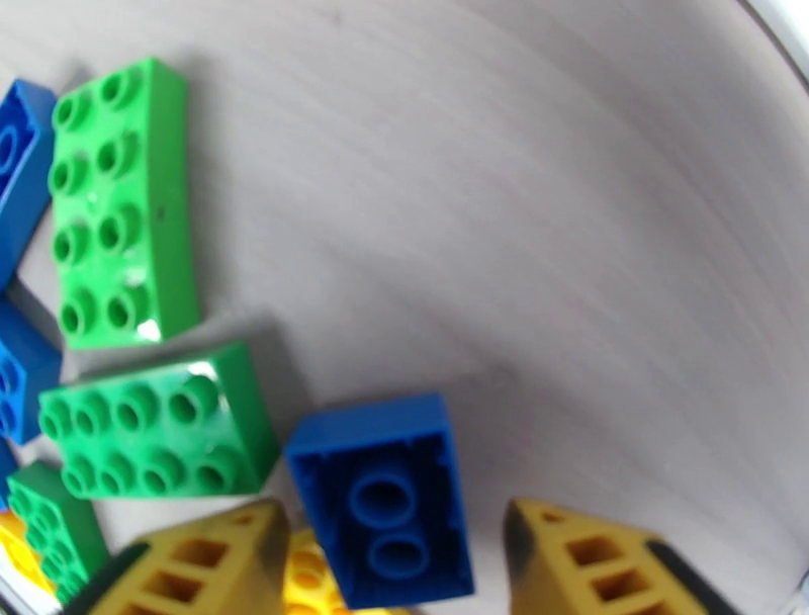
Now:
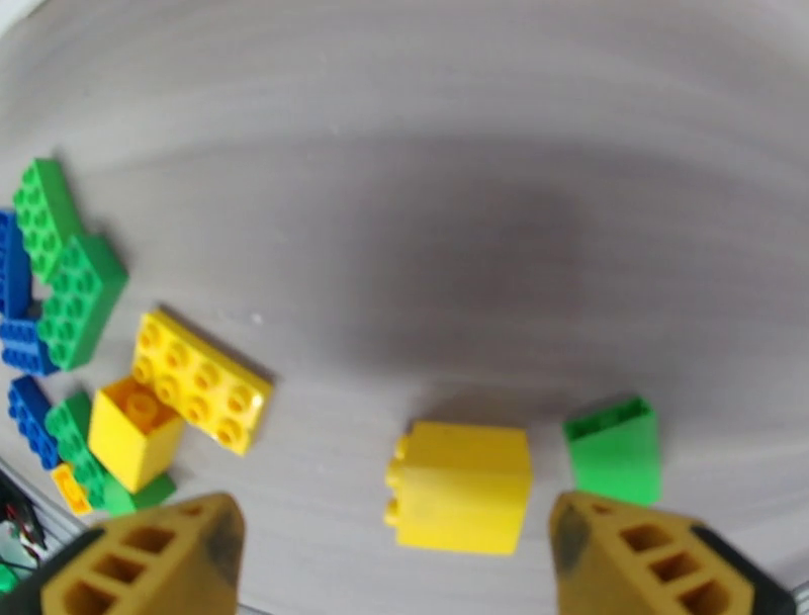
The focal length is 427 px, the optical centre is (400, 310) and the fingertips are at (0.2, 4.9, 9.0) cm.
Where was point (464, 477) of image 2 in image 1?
out of view
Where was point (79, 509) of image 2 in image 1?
[35, 581]
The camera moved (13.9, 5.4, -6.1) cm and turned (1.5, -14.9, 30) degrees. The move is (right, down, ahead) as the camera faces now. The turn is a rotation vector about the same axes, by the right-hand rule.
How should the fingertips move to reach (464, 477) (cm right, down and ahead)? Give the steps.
Same point in image 1: out of view, so can't triangulate
Depth by eye ≈ 10.8 cm
Right of the camera ≈ 1.7 cm
Down from the camera ≈ 4.5 cm
From the fingertips = (right, down, depth) - fingertips = (1.7, 4.5, 10.8) - (0.2, 4.9, 9.0) = (1.5, -0.4, 1.8) cm
Between the fingers? no
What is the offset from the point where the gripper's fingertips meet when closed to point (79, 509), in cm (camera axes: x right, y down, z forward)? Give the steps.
Same point in image 1: (35, 581)
Lens distortion: too large to triangulate
Depth by eye ≈ 17.2 cm
Right of the camera ≈ -19.5 cm
Down from the camera ≈ 12.1 cm
From the fingertips = (right, down, depth) - fingertips = (-19.5, 12.1, 17.2) - (0.2, 4.9, 9.0) = (-19.7, 7.2, 8.2) cm
Between the fingers? no
